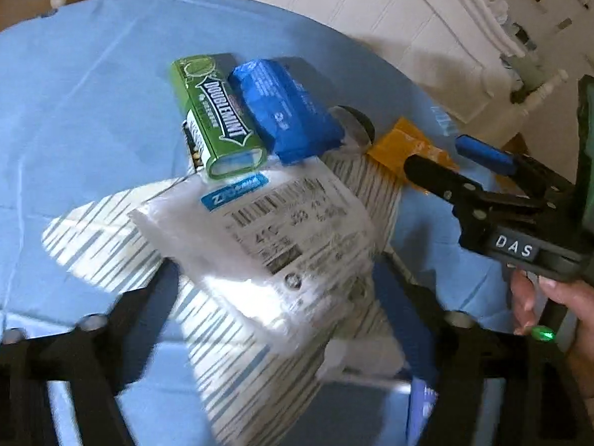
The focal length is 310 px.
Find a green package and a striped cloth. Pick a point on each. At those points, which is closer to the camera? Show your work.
Green package: pixel (223, 132), depth ≈ 14.0 cm
Striped cloth: pixel (253, 392), depth ≈ 11.0 cm
Compare the depths: 11.0 < 14.0
Closer: striped cloth
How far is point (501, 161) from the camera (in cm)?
20.6
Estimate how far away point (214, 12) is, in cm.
22.4
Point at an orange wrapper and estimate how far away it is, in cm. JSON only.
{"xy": [404, 141], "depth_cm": 21.2}
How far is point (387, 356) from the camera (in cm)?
12.3
